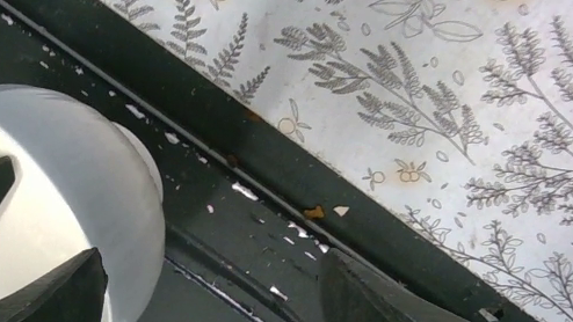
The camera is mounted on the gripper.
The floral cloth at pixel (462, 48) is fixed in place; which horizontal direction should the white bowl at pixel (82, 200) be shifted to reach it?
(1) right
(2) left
1
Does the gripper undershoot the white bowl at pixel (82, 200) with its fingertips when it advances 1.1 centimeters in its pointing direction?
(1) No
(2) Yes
2
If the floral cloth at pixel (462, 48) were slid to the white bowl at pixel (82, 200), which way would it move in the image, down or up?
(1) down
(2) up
1
